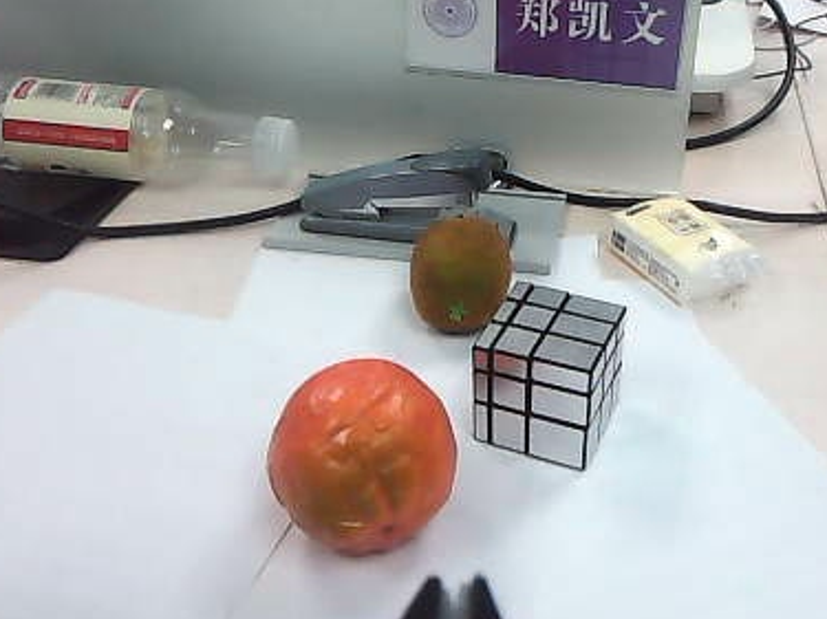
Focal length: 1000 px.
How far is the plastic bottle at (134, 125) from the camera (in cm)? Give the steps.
Physical size ≈ 6.1 cm
Opposite edges: (129, 179), (139, 87)
Size in the image = sqrt((139 - 129)^2 + (179 - 87)^2) = 93 px
Distance from the camera = focal length * physical size / size in the image = 1000 * 6.1 / 93 = 65.6 cm
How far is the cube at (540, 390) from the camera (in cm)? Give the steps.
Physical size ≈ 7.8 cm
Opposite edges: (524, 452), (567, 293)
Size in the image = sqrt((567 - 524)^2 + (452 - 293)^2) = 165 px
Distance from the camera = focal length * physical size / size in the image = 1000 * 7.8 / 165 = 47.3 cm
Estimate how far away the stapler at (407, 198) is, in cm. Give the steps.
Physical size ≈ 13.0 cm
Opposite edges: (300, 224), (497, 178)
Size in the image = sqrt((497 - 300)^2 + (224 - 178)^2) = 202 px
Distance from the camera = focal length * physical size / size in the image = 1000 * 13.0 / 202 = 64.4 cm
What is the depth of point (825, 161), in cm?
75.6
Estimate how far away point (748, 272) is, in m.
0.59
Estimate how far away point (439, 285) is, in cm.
53.2
